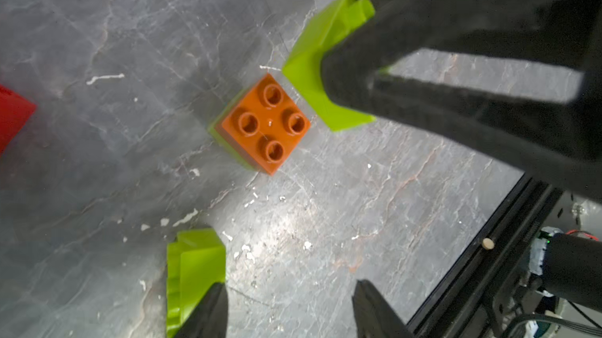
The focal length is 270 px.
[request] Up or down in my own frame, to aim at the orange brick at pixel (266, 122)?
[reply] Up
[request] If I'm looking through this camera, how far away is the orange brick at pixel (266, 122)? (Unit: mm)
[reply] 117 mm
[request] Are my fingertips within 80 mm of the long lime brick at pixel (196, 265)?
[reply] Yep
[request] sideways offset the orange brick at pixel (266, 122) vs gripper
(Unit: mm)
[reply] 10 mm to the left
